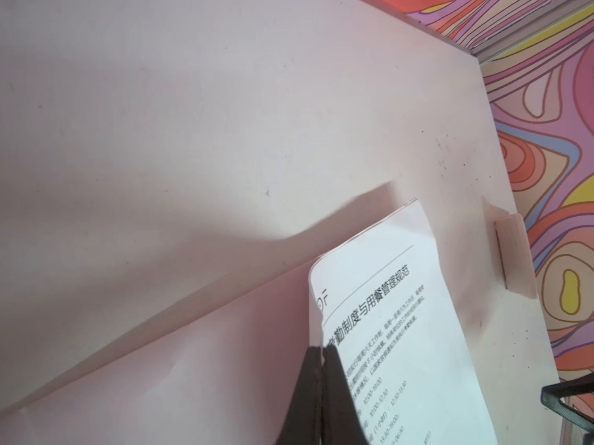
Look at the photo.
The depth of the spot at (60, 225) is 4.3 inches.
Looking through the camera, the spot at (243, 8) is about 7.0 inches away.
In terms of distance to the camera, between the spot at (296, 390) and the spot at (273, 224) the larger belongs to the spot at (273, 224).
Relative to the camera, the spot at (553, 312) sits at a depth of 21.9 inches.
Along the camera's viewing axis, the spot at (241, 47) is 6.8 inches out.
The range from the camera to the spot at (429, 123) is 12.8 inches.
